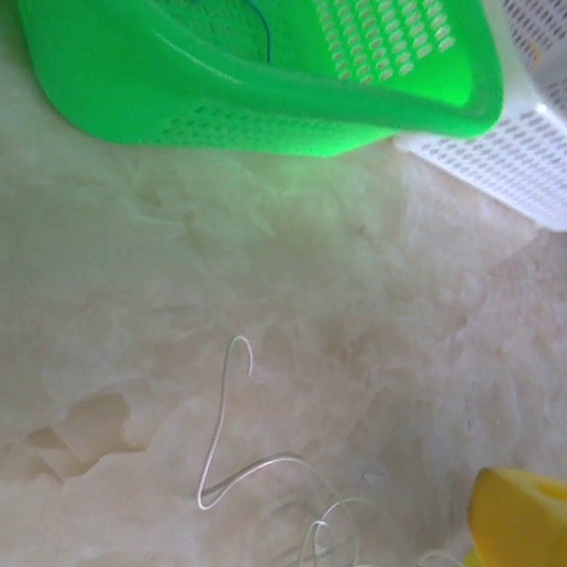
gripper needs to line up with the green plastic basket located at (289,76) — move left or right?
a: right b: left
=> a
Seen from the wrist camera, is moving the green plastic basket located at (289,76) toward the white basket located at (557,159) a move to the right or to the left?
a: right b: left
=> a
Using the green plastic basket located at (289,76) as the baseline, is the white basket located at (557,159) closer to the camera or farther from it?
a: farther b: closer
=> a
